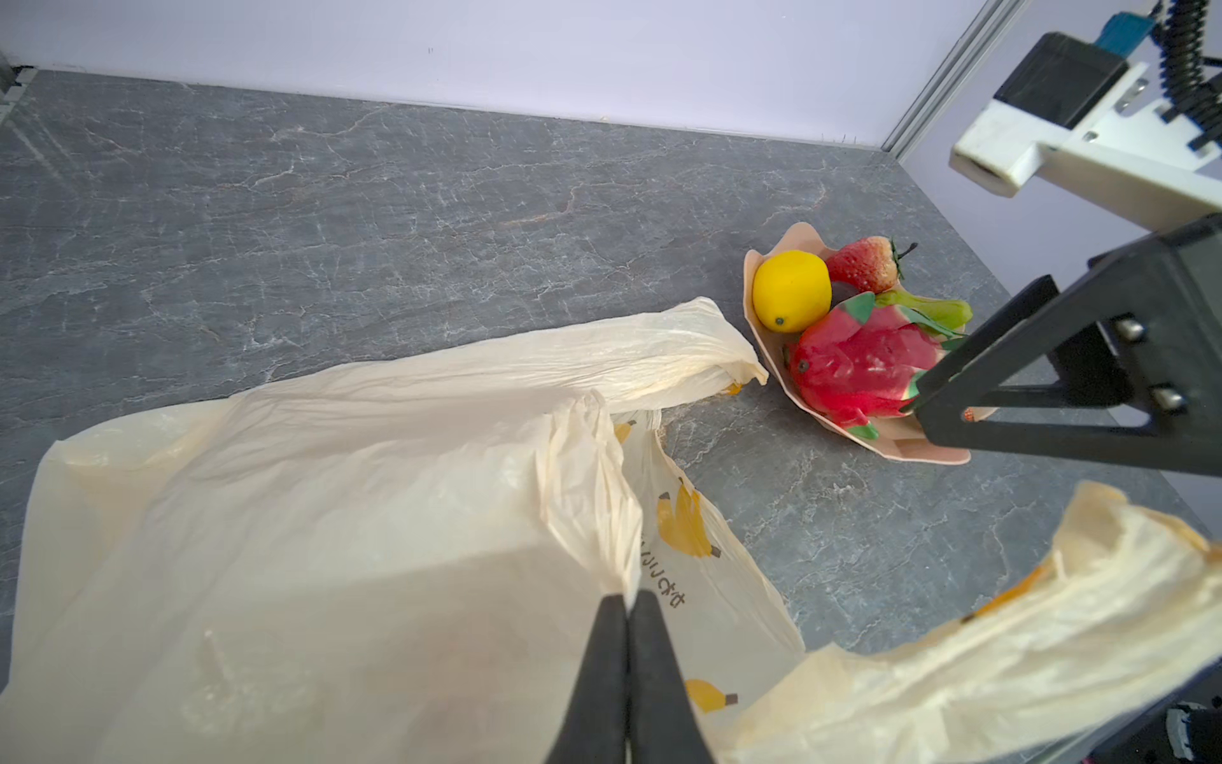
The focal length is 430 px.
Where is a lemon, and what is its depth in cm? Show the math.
Location: (791, 290)
Opposite edges: (791, 250), (791, 332)
Span in the image = 332 − 250 = 82 px
Actual span ≈ 7.0 cm
Depth = focal length × actual span ÷ span in the image = 430 × 7.0 ÷ 82 = 36.7 cm
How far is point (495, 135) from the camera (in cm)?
51.7
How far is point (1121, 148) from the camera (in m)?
0.155
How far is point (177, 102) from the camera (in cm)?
42.3
